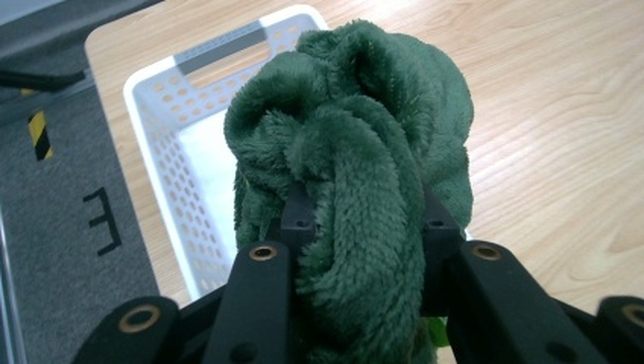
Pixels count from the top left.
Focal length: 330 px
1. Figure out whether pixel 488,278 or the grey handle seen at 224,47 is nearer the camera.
Pixel 488,278
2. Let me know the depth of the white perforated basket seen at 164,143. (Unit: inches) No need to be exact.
11 inches
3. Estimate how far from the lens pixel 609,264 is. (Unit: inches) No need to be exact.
11 inches
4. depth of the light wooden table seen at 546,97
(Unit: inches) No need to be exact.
13 inches
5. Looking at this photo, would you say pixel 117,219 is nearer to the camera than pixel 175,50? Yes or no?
No
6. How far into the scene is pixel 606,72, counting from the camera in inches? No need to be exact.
13 inches
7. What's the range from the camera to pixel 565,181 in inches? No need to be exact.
12 inches
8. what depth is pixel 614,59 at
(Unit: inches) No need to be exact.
13 inches
